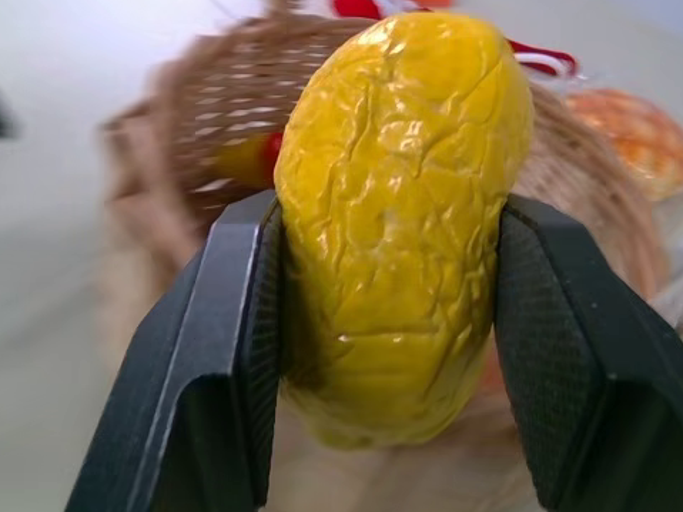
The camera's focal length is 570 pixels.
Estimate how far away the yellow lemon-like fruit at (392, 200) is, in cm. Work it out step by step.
Real size ≈ 7.3 cm
Edge pixels: (341, 446), (432, 14)
Size in the image = √((432 - 341)² + (446 - 14)²) = 441 px
Depth = focal length × real size / size in the image = 570 × 7.3 / 441 = 9.4 cm
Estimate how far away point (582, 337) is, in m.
0.062
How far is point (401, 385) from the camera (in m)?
0.080
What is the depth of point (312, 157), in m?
0.088
